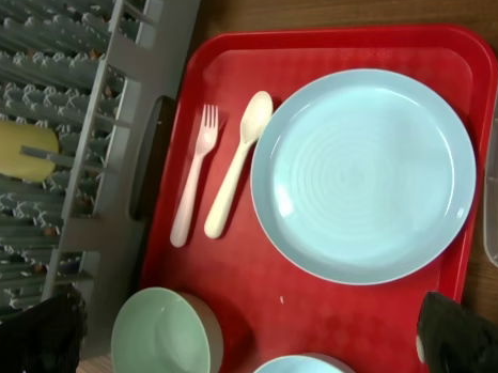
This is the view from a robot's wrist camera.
Where would you grab the plate near <362, 175>, its right or left side, to pull it out toward the nearest side edge of the image? right
Which side of the plate near <362, 175> do I nudge, left or right, so it ends up closer to the middle of the image? right
